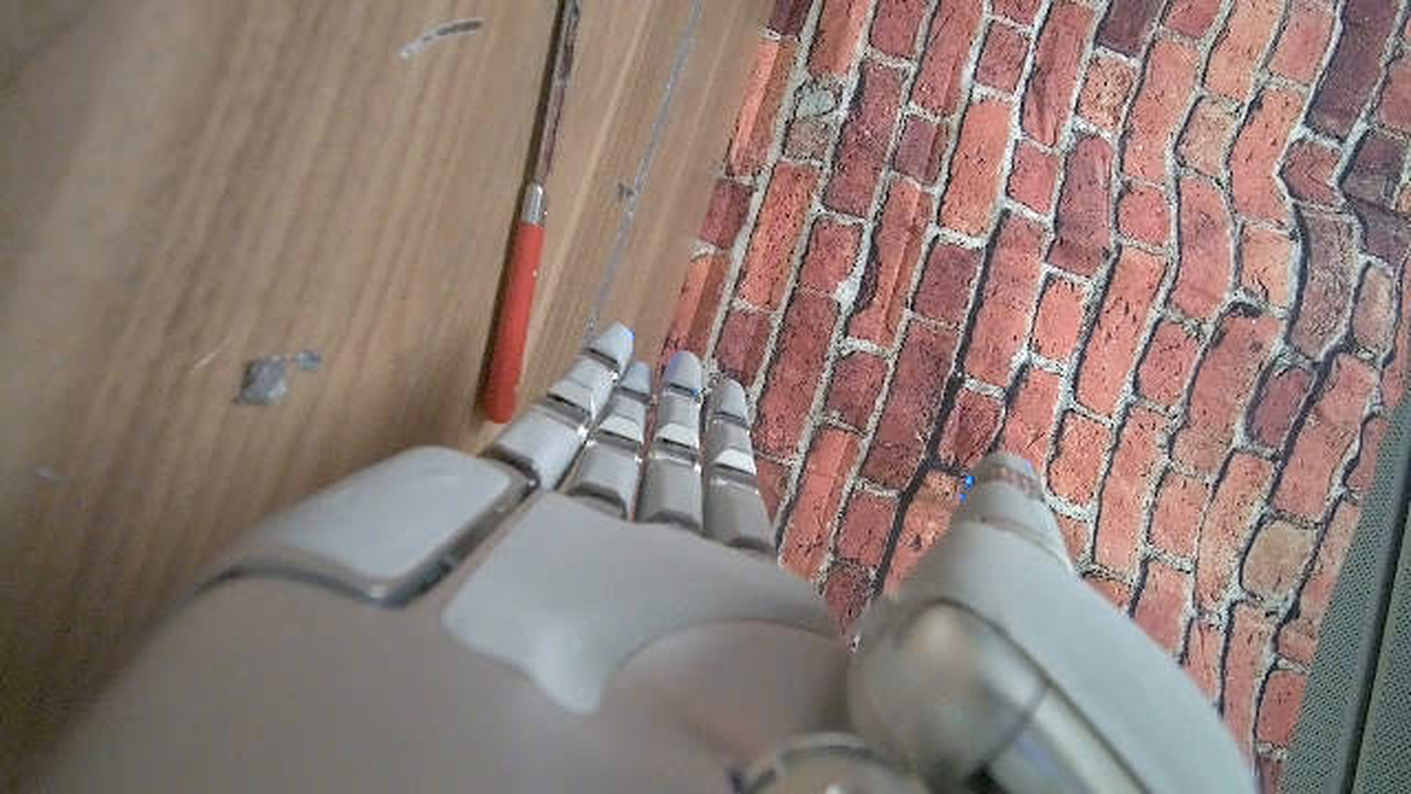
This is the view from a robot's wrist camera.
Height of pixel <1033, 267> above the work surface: 38.1 cm.
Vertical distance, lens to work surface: 11.9 cm.
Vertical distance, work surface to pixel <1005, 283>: 35.7 cm.
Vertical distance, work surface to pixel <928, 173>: 24.1 cm.
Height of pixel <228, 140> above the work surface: 0.0 cm.
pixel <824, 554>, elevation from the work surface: 26.0 cm.
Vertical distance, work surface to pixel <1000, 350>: 37.2 cm.
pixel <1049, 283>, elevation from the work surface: 40.4 cm.
